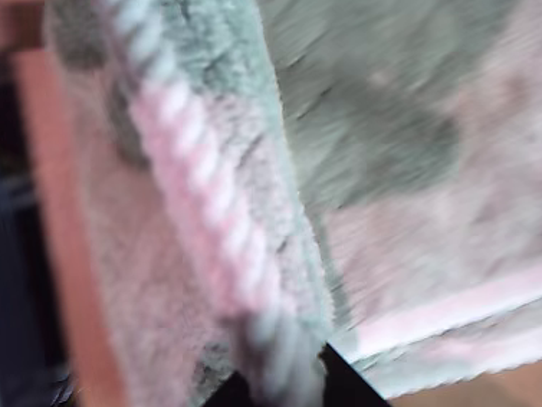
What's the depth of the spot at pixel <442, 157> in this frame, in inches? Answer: About 8.5 inches.
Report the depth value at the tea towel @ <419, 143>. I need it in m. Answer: 0.217 meters from the camera.
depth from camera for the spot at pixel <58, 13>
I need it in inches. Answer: It's 8.1 inches away.
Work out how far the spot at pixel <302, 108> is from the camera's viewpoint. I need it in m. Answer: Depth: 0.215 meters.
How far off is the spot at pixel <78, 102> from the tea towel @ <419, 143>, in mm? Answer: That's roughly 110 millimeters.
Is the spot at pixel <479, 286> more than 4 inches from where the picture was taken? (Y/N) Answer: Y
